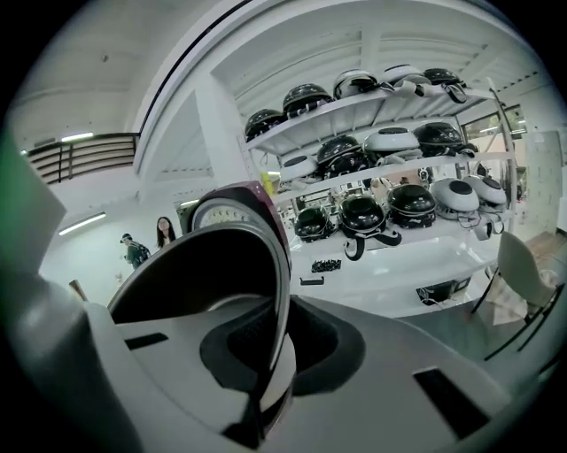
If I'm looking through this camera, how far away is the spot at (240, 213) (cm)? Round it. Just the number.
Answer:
24
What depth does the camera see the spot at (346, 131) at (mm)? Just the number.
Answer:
1010
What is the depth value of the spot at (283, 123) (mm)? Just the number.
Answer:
688
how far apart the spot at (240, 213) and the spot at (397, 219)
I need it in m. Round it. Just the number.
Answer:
1.03
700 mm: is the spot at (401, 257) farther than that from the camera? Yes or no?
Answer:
yes
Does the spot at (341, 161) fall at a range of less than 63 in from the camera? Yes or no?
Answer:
yes
